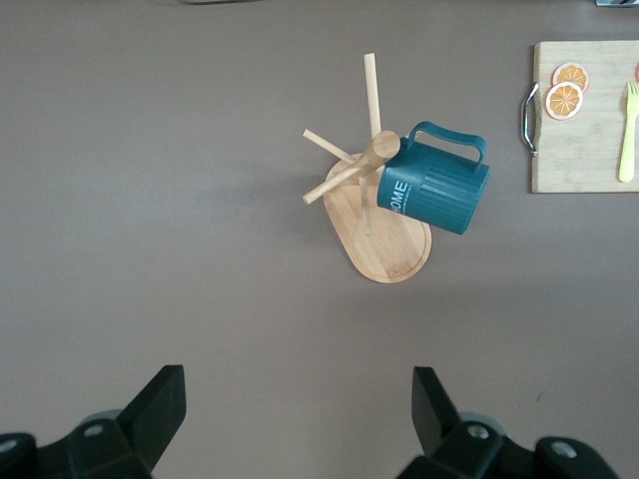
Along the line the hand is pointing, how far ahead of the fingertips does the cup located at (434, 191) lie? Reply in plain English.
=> The fingertips would come level with the cup located at (434, 191) after a forward move of 21.2 centimetres.
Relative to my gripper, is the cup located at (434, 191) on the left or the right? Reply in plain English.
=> For alignment with the cup located at (434, 191), the direction of travel is right.
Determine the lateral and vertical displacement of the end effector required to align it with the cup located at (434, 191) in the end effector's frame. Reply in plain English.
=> The in-plane displacement from the gripper axis to the cup located at (434, 191) amounts to 11.6 centimetres to the right and 9.4 centimetres up.
